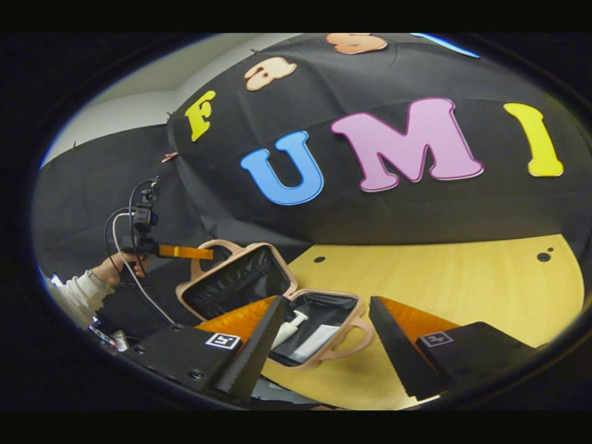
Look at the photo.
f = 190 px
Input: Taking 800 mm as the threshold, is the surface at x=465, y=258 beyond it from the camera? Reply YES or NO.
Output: NO
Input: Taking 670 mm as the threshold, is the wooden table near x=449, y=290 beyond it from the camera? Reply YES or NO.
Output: NO
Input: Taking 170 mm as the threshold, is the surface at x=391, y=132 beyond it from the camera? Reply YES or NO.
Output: YES
